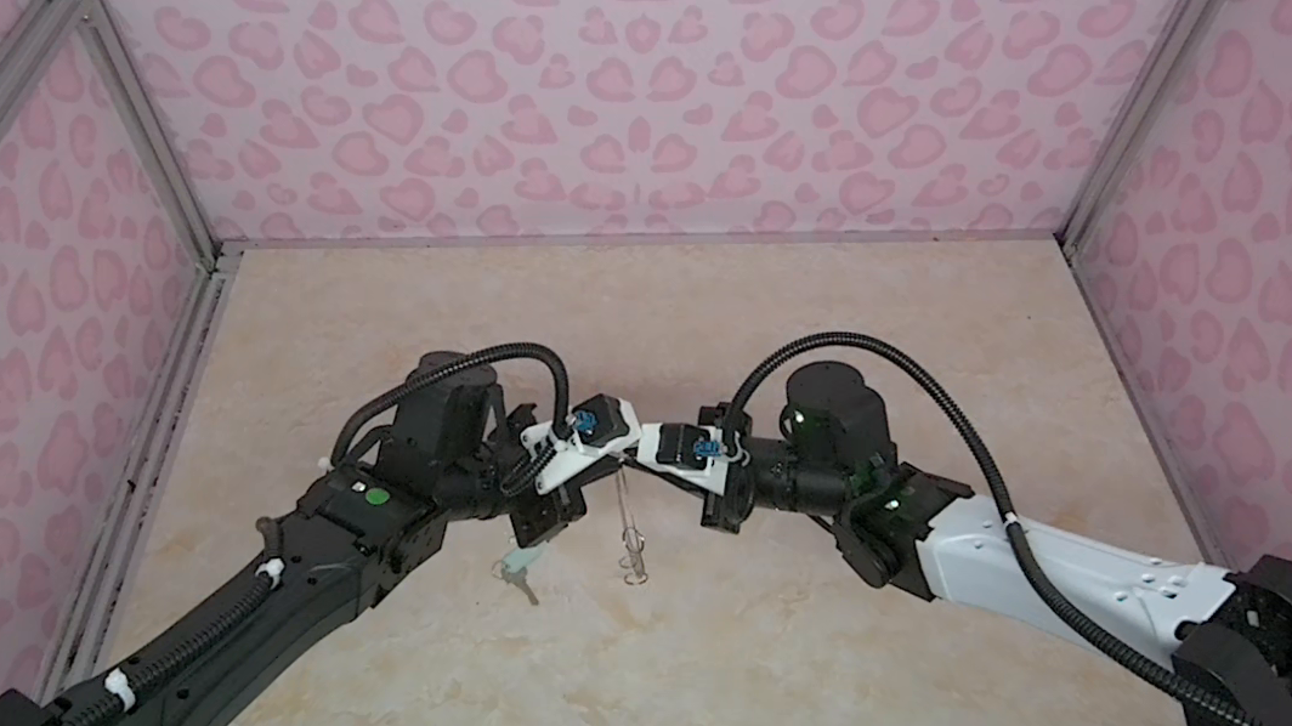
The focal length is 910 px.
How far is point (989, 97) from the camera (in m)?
1.106
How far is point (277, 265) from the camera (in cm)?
122.3
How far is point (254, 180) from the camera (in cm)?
119.0
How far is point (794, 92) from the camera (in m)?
1.098
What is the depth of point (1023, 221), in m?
1.261
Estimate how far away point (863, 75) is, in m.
1.078
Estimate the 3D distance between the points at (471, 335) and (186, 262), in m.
0.430
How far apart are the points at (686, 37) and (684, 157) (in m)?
0.173
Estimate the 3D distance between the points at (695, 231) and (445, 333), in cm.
37.4
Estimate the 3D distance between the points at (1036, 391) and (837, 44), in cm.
47.4
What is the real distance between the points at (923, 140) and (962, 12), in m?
0.179
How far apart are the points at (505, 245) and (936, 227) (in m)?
0.598
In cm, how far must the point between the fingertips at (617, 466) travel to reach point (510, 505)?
12.7
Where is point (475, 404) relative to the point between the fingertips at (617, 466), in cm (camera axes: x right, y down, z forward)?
-10.3, -6.8, -15.1
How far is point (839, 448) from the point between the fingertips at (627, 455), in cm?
20.6
